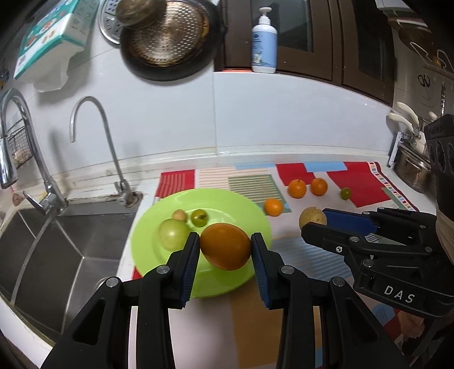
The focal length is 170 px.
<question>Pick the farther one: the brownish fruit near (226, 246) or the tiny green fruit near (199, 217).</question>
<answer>The tiny green fruit.</answer>
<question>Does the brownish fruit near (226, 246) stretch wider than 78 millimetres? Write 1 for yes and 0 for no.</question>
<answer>0</answer>
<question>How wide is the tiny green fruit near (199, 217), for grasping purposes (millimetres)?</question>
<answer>Approximately 28 millimetres.</answer>
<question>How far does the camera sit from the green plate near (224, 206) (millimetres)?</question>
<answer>Approximately 321 millimetres.</answer>
